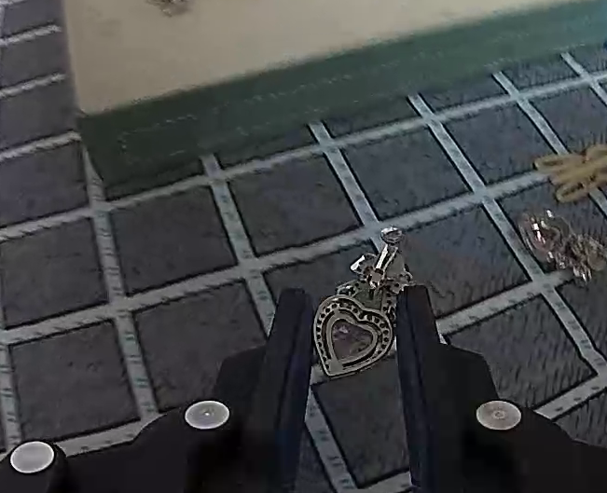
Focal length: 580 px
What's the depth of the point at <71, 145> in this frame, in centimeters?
About 20.8 cm.
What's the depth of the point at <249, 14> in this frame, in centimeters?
About 24.5 cm.
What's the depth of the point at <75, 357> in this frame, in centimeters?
About 16.3 cm.
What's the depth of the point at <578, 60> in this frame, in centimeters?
About 24.0 cm.
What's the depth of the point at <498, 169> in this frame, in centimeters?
About 20.4 cm.
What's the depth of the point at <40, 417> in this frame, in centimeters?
About 15.3 cm.
